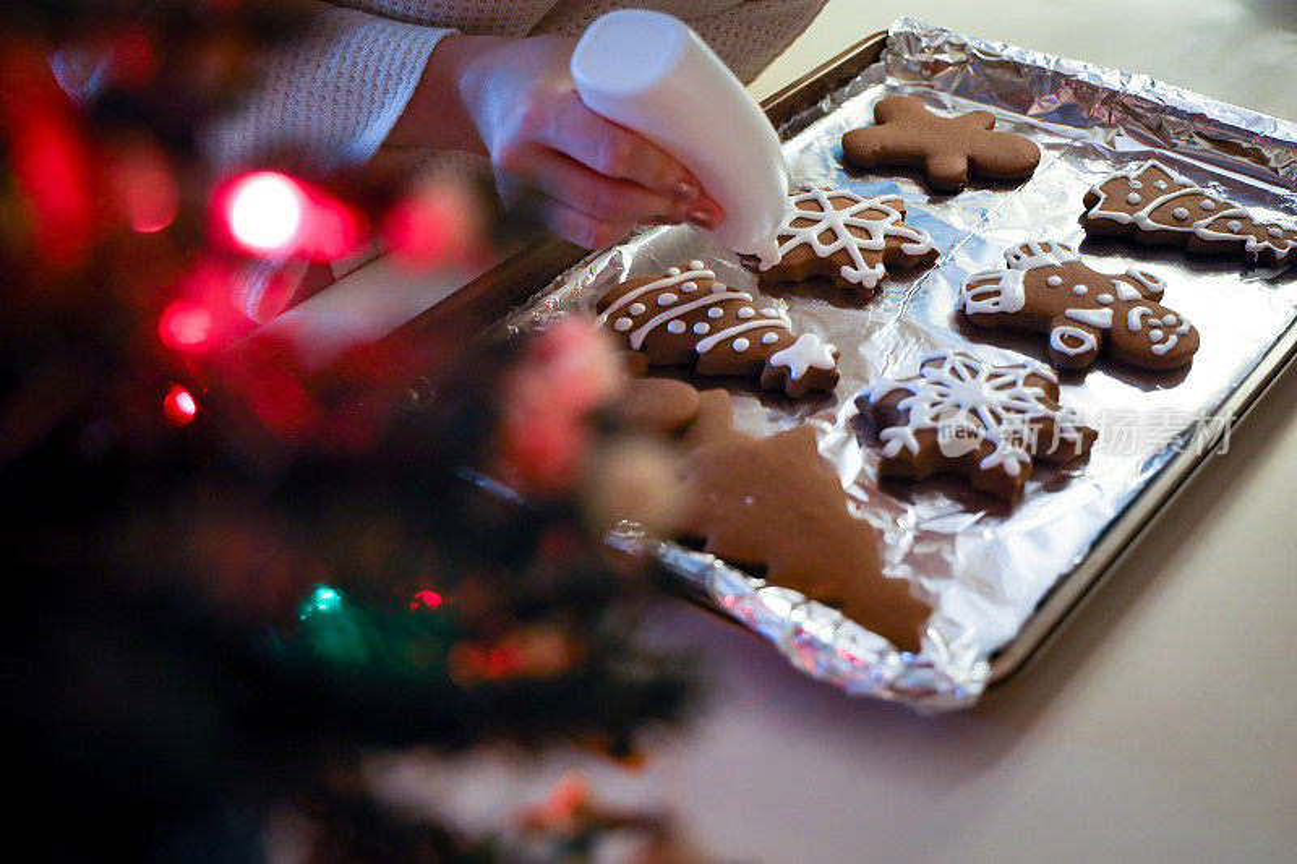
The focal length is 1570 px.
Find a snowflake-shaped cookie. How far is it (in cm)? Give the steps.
Pixel: (973, 422)
Endpoints: (861, 409), (1096, 433)
Apparent span = sqrt((1096 - 861)**2 + (433 - 409)**2) = 236 px
Real span ~ 9.5 cm
Distance from the camera = focal length * real span / apparent span = 1570 * 9.5 / 236 = 63.2 cm
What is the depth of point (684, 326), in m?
0.694
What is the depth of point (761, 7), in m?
0.830
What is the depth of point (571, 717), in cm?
40.9
